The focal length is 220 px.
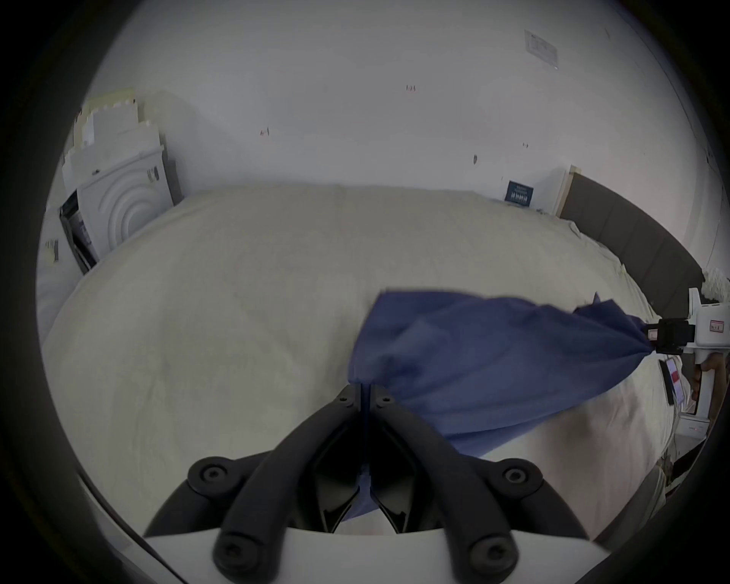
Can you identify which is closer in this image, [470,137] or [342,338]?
[342,338]

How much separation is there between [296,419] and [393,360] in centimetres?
11.3

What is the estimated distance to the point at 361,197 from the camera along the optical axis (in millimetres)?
676

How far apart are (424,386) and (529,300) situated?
0.915 feet

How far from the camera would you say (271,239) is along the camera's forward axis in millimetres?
428

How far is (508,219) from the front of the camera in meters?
0.642

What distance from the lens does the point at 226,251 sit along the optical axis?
38.9cm

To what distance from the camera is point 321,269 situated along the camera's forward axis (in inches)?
13.85

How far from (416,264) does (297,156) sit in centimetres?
83.9

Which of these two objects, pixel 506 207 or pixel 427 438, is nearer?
pixel 427 438

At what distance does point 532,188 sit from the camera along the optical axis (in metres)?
0.856

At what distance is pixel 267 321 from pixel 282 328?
0.026 meters

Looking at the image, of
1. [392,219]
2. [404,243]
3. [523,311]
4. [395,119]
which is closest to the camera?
[523,311]

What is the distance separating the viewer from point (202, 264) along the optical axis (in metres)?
0.354

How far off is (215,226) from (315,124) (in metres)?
0.638

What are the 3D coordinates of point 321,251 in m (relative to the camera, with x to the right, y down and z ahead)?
(-0.083, -0.076, 0.392)

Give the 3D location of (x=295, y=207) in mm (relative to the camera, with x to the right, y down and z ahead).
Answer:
(-205, -252, 583)

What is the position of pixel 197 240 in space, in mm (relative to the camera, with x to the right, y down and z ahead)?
(-427, -132, 428)

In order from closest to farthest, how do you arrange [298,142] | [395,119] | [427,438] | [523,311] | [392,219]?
[427,438]
[523,311]
[392,219]
[395,119]
[298,142]

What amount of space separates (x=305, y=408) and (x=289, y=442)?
0.484 feet

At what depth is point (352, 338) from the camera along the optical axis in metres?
0.255

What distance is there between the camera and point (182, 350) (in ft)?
0.702
